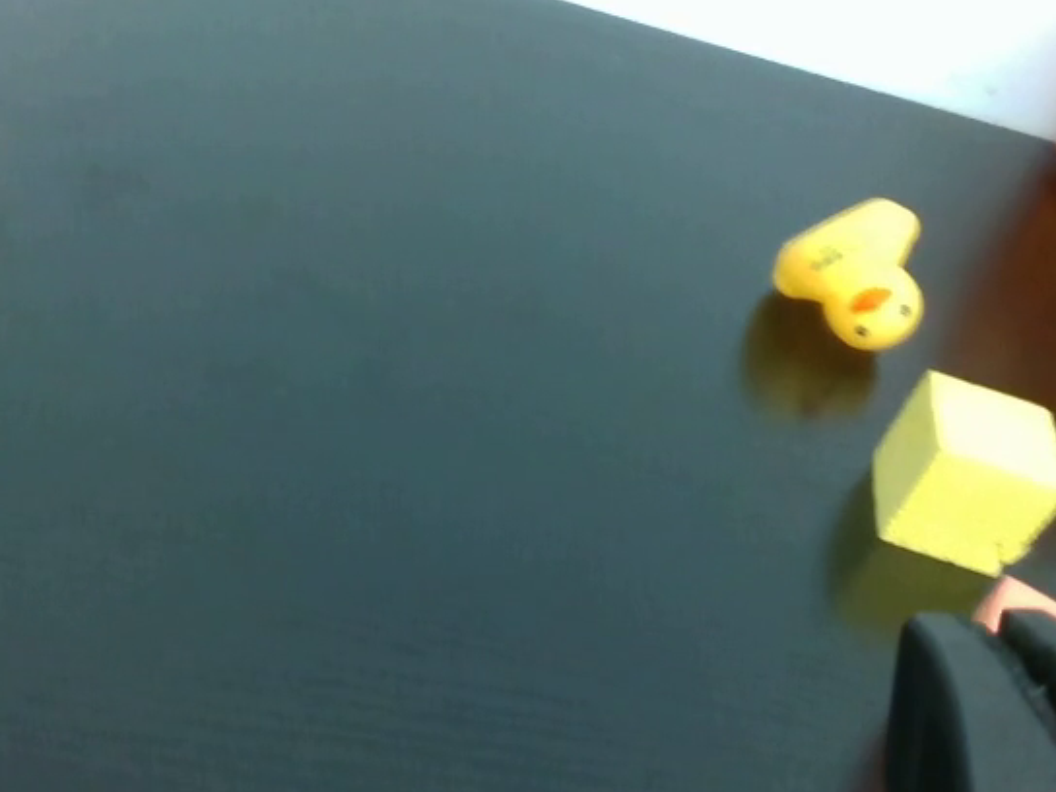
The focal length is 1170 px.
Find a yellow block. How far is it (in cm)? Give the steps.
Position in the image: (969, 466)
Opposite edges: (943, 560), (999, 392)
Size in pixels = sqrt((999 - 943)**2 + (560 - 392)**2) = 177 px
Physical size ~ 4.9 cm
Depth = focal length * physical size / size in pixels = 1170 * 4.9 / 177 = 32.4 cm
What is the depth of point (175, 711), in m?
0.230
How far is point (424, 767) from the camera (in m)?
0.234
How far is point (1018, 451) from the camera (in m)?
0.308
